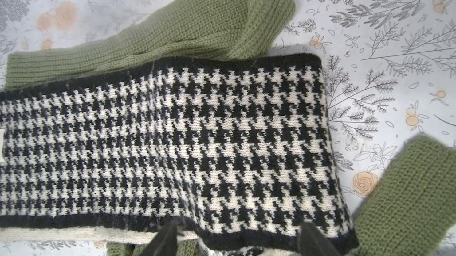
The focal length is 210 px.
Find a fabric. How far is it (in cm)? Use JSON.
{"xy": [193, 140], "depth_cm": 22.4}
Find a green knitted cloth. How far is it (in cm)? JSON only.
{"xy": [432, 181], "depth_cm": 23.1}
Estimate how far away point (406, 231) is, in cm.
23.0
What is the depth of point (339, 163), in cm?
25.3
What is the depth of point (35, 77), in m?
0.341
